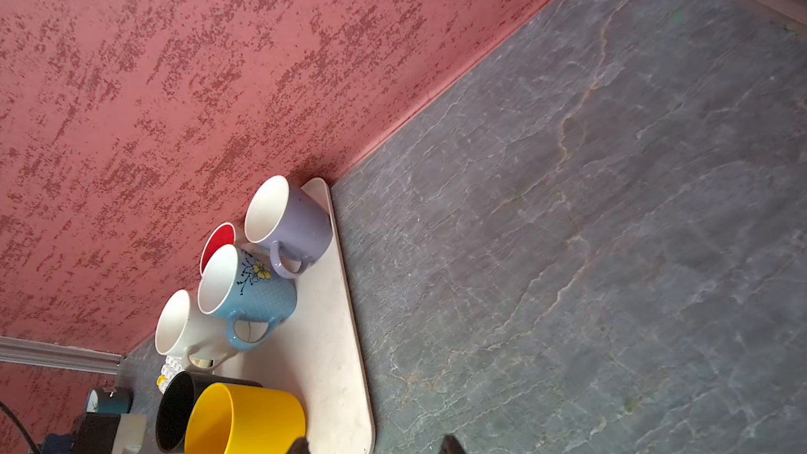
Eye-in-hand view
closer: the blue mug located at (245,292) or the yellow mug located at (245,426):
the yellow mug
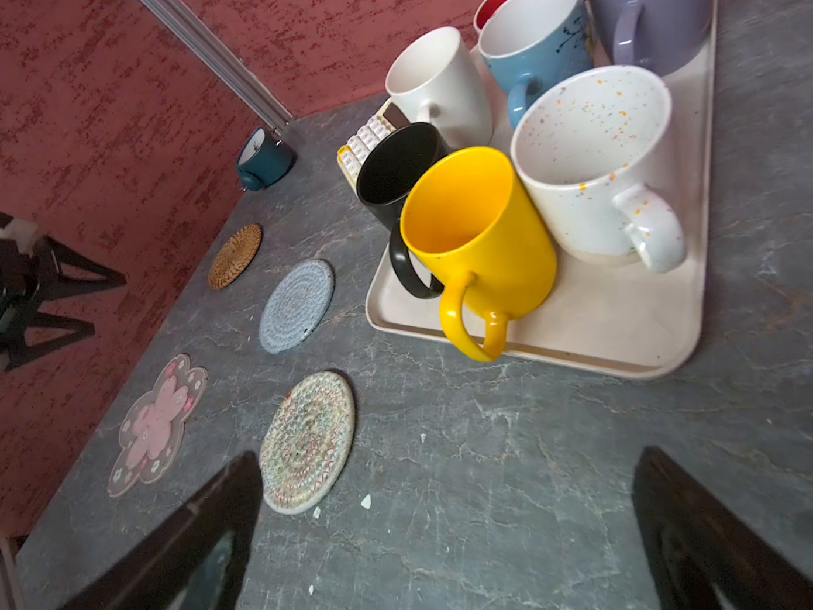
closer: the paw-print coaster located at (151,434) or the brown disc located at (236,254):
the paw-print coaster
